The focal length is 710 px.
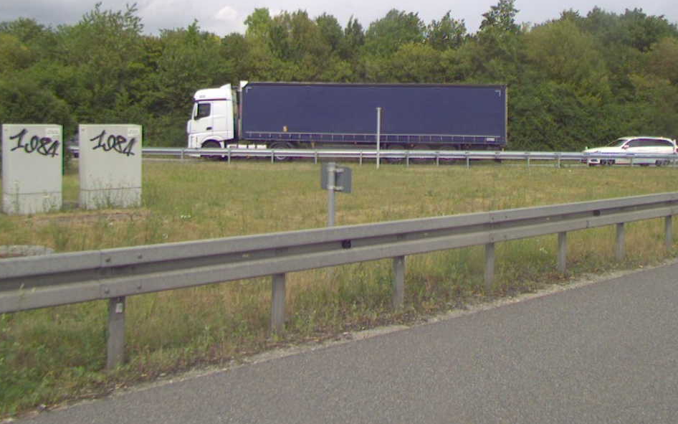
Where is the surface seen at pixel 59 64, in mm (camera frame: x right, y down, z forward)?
(-18928, -9595, 47150)

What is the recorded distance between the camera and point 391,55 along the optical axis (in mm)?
49656

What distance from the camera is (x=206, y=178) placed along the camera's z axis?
2386 cm

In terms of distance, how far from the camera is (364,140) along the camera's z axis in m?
36.2

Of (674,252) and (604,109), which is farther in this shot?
(604,109)

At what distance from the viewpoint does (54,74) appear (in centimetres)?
4659

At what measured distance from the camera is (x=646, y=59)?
49.7 metres

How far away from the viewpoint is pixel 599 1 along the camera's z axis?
221ft

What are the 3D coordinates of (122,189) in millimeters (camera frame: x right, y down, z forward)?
(-4904, -509, 16010)

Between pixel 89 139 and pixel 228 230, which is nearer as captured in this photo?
pixel 228 230

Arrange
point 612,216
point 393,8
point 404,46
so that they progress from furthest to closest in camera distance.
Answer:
point 393,8 > point 404,46 > point 612,216

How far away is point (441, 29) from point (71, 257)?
5806 cm

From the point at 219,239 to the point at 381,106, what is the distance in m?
20.3

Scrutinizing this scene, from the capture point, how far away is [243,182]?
22.1 meters

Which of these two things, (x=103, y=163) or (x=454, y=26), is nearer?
(x=103, y=163)

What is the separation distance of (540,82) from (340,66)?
12.7 meters

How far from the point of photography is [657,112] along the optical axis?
44.6m

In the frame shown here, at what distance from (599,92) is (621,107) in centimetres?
158

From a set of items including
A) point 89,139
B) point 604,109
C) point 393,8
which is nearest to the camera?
point 89,139

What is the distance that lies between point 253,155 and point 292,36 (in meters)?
15.5

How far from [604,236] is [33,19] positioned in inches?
3152

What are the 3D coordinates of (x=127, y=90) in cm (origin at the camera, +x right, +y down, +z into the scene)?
(-1419, -783, 4696)

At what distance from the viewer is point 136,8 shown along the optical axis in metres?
51.4
